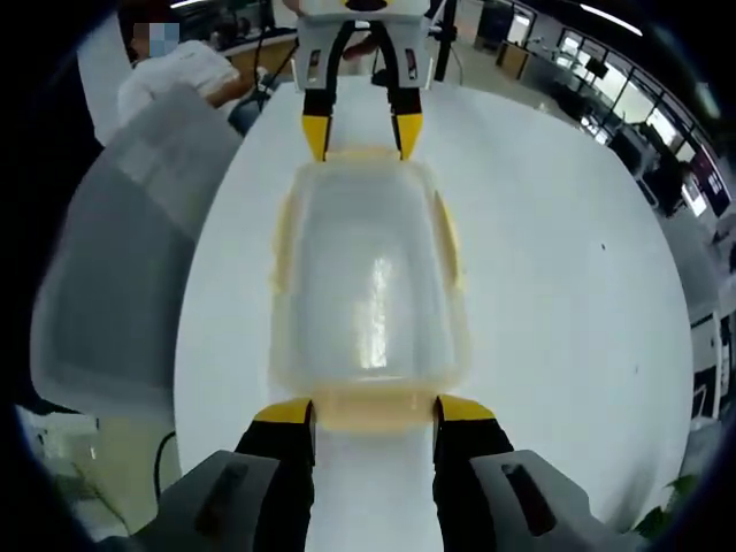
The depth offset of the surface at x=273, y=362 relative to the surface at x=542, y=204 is -0.091 m.
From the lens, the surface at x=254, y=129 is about 0.334 m away.
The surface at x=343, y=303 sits 0.190 m from the camera.
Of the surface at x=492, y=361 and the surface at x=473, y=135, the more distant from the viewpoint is the surface at x=473, y=135.
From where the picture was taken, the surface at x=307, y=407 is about 0.095 m away.
